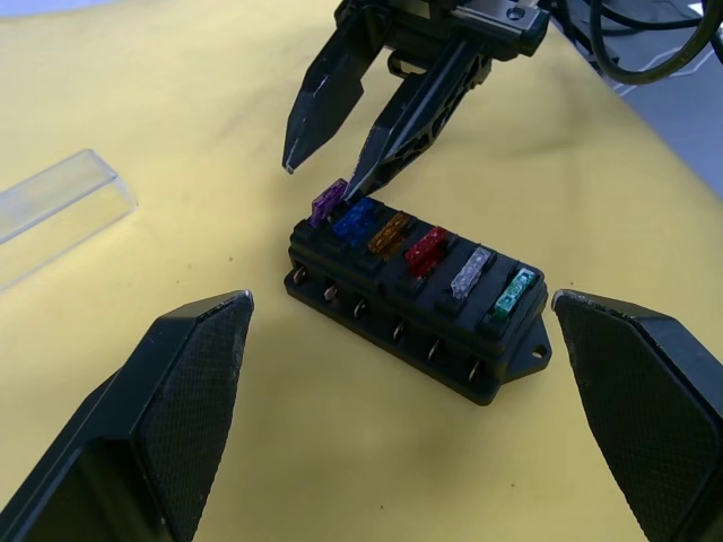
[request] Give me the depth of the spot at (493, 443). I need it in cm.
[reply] 14.5 cm.
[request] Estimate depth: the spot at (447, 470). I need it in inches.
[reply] 5.5 in.
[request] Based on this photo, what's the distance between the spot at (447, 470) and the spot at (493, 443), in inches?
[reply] 0.7 in.
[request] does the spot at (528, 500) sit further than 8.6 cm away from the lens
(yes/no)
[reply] Yes.
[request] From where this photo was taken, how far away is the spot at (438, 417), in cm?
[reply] 15.2 cm.
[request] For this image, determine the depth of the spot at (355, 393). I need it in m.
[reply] 0.159 m.
